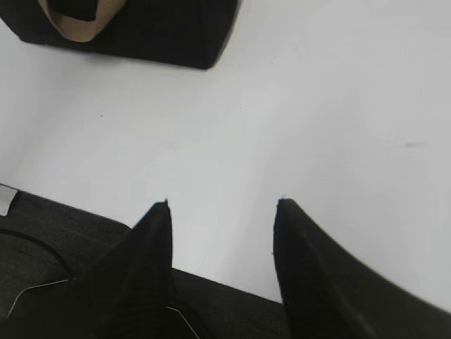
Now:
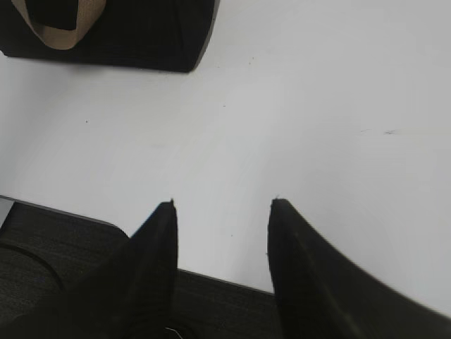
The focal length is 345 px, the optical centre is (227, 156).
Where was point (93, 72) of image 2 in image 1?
[110, 63]
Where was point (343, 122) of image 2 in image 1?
[364, 132]
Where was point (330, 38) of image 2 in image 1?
[355, 40]
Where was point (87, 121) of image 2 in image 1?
[102, 115]
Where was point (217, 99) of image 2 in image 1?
[235, 99]
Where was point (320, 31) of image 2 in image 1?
[345, 32]
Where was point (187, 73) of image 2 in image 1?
[206, 70]
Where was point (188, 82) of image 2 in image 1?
[207, 79]
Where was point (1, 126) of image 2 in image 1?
[17, 115]
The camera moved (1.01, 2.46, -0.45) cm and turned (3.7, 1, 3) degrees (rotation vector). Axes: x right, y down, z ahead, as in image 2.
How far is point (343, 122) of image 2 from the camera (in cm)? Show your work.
In image 1: (364, 132)
Lens distortion: small
Without the rotation = (364, 132) rotated by (-3.7, -1, -3) degrees = (356, 147)
Shift in y = 147 - 122 = 25 px
Pixels from centre = 147 - 156 = -9 px
Depth = (focal length * move down - pixels from centre * move ahead) / shift = (345 * 2.46 - (-9) * (-0.45)) / 25 = (848.7 - 4.05) / 25 = 844.65 / 25 = 33.8 cm
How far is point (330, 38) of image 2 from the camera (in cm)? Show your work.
In image 1: (355, 40)
Lens distortion: small
Without the rotation = (355, 40) rotated by (-3.7, -1, -3) degrees = (340, 59)
Shift in y = 59 - 38 = 21 px
Pixels from centre = 59 - 156 = -97 px
Depth = (focal length * move down - pixels from centre * move ahead) / shift = (345 * 2.46 - (-97) * (-0.45)) / 21 = (848.7 - 43.65) / 21 = 805.05 / 21 = 38.3 cm
